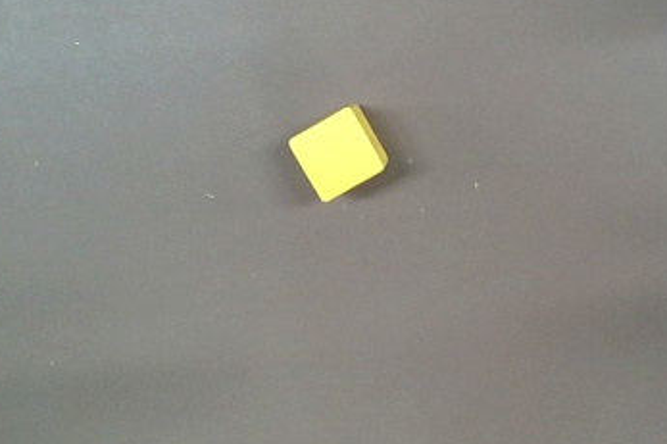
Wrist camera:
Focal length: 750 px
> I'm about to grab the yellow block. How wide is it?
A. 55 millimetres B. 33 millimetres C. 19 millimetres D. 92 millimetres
A.
